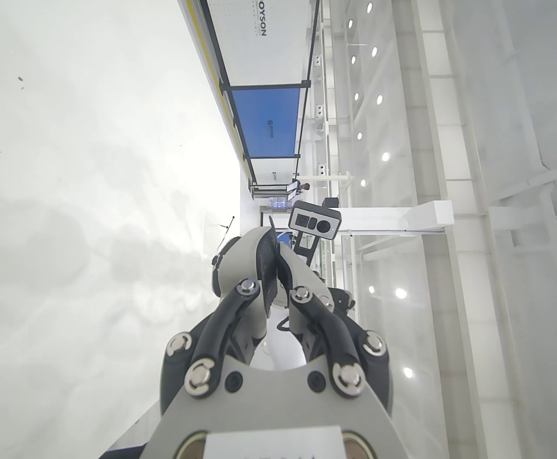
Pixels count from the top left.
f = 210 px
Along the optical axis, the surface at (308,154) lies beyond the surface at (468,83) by 2.47 m.
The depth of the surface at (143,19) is 0.22 m.
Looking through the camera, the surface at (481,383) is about 2.51 m away.
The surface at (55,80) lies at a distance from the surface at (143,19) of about 0.17 m.
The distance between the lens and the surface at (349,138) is 5.88 m.
